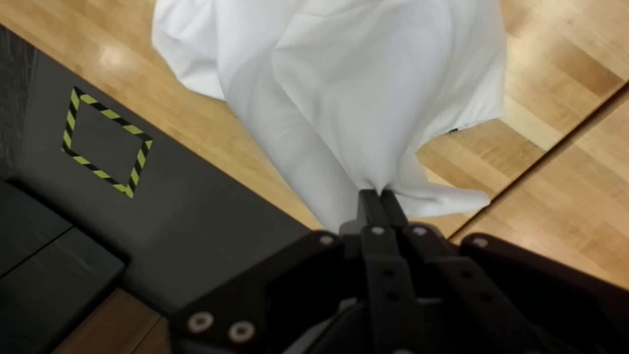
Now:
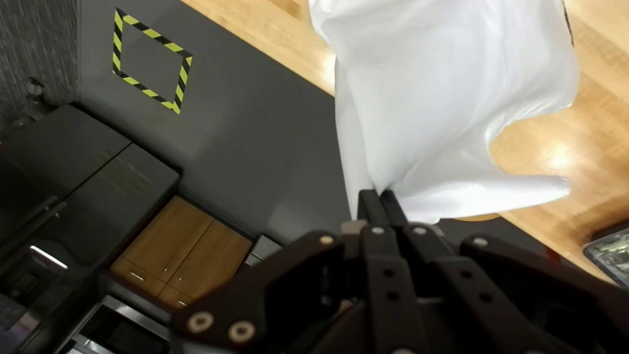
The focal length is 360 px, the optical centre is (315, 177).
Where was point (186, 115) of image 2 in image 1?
[139, 200]
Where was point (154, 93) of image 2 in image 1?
[106, 175]
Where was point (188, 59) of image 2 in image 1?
[148, 142]
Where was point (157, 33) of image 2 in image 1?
[116, 114]
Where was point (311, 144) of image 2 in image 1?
[277, 238]
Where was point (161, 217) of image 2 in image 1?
[96, 315]
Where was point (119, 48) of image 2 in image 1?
[72, 126]
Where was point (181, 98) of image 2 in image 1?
[135, 182]
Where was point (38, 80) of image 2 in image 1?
out of view
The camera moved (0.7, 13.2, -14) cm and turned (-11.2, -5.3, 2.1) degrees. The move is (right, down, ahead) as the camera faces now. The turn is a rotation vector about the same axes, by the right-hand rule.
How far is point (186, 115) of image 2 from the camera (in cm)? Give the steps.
In image 1: (139, 200)
Lens distortion: small
Without the rotation = (139, 200) rotated by (11.2, 5.3, -2.1) degrees = (178, 135)
Shift in y = 135 - 115 = 20 px
Pixels from centre = 135 - 177 = -42 px
Depth = (focal length * move down - pixels from centre * move ahead) / shift = (360 * 13.2 - (-42) * (-14)) / 20 = (4752 - 588) / 20 = 4164 / 20 = 208.2 cm
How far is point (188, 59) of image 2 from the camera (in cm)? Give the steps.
In image 1: (148, 142)
Lens distortion: small
Without the rotation = (148, 142) rotated by (11.2, 5.3, -2.1) degrees = (179, 77)
Shift in y = 77 - 59 = 18 px
Pixels from centre = 77 - 177 = -100 px
Depth = (focal length * move down - pixels from centre * move ahead) / shift = (360 * 13.2 - (-100) * (-14)) / 18 = (4752 - 1400) / 18 = 3352 / 18 = 186.2 cm
